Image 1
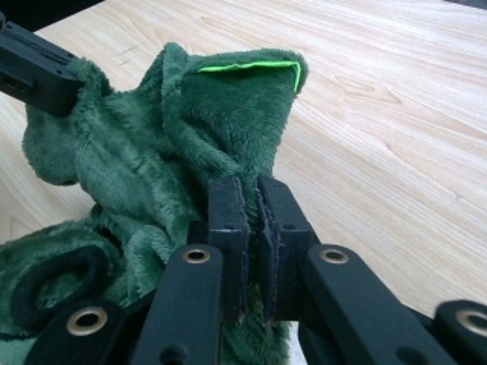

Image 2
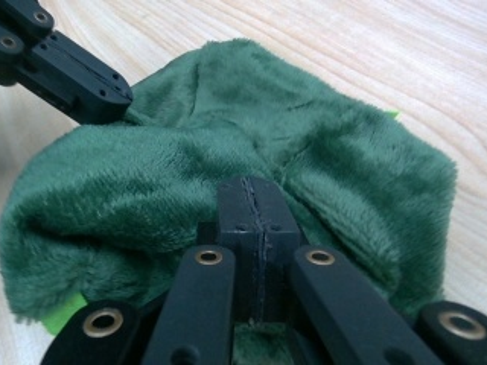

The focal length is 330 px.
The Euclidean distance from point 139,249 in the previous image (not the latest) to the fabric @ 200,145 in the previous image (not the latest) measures 4.0cm.
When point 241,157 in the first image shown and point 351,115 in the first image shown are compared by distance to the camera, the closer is point 241,157 in the first image shown.
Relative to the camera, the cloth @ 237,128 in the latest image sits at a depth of 12.7cm.
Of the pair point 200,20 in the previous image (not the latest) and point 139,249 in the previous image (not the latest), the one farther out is point 200,20 in the previous image (not the latest).
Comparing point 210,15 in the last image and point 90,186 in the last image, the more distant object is point 210,15 in the last image.
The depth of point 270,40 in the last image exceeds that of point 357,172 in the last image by 13.7cm.
